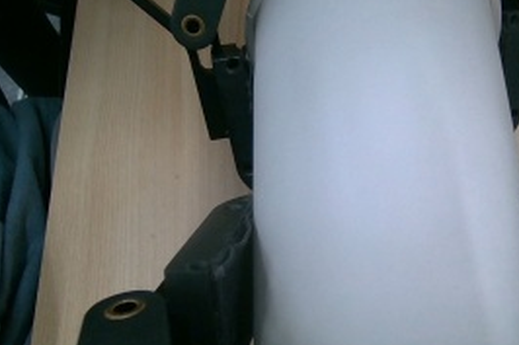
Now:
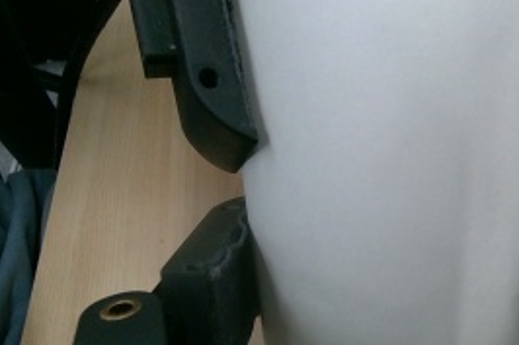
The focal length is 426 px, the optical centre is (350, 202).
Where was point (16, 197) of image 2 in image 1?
[21, 126]
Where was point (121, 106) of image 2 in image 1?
[126, 28]
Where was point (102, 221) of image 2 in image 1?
[113, 154]
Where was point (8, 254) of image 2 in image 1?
[19, 187]
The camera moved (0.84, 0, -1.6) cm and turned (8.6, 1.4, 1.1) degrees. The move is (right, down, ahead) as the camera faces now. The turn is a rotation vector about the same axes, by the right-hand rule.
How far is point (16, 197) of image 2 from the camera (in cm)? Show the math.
Match in image 1: (21, 126)
Lens distortion: small
Without the rotation = (21, 126) rotated by (-8.6, -1.4, -1.1) degrees = (8, 196)
Parallax in x = 8 - 16 = -8 px, too small to triangulate
Depth by eye: about 27.0 cm
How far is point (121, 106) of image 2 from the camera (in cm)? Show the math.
Match in image 1: (126, 28)
Lens distortion: small
Without the rotation = (126, 28) rotated by (-8.6, -1.4, -1.1) degrees = (121, 101)
Parallax in y = 101 - 106 = -5 px, too small to triangulate
Depth by eye: about 30.8 cm
